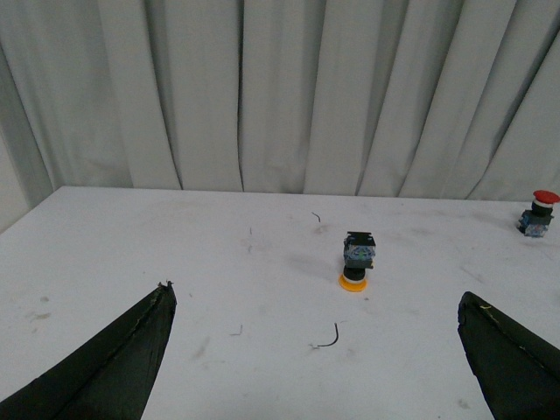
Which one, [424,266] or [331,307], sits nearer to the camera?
[331,307]

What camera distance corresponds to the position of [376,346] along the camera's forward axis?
40.0 cm

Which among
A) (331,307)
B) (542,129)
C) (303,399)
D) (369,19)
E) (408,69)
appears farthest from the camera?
(542,129)

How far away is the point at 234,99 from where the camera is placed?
577mm

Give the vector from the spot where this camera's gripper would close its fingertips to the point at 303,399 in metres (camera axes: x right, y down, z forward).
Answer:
(0.013, 0.161, 0.241)

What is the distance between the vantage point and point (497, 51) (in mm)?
537

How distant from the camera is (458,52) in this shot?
52.8cm

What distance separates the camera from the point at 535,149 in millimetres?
635

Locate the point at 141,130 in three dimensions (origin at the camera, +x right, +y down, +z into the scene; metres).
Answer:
(-0.244, -0.147, 0.608)

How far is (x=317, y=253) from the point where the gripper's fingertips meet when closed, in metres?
0.449

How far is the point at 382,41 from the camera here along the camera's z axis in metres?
0.534

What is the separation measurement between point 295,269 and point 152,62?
38.9 centimetres

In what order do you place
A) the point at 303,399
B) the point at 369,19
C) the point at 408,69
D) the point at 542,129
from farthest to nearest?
the point at 542,129 → the point at 408,69 → the point at 369,19 → the point at 303,399

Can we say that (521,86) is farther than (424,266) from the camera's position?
Yes

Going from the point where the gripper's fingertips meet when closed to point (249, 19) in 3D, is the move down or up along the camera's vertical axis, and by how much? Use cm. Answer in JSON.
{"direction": "up", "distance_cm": 30.6}

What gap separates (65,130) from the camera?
616 millimetres

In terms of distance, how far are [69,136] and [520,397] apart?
0.722 m

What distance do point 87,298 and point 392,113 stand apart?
0.542 metres

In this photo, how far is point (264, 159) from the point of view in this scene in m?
0.657

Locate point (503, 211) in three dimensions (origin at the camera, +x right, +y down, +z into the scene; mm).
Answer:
(441, -7, 683)

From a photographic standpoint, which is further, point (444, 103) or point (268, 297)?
point (444, 103)

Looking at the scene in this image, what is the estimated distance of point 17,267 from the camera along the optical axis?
495 mm

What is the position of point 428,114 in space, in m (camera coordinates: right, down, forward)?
(0.252, -0.172, 0.593)

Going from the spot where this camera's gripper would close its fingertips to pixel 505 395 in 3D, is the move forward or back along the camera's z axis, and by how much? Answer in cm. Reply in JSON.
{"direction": "back", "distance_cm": 2.1}

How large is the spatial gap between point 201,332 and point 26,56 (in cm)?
51.3

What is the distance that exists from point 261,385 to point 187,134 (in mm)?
438
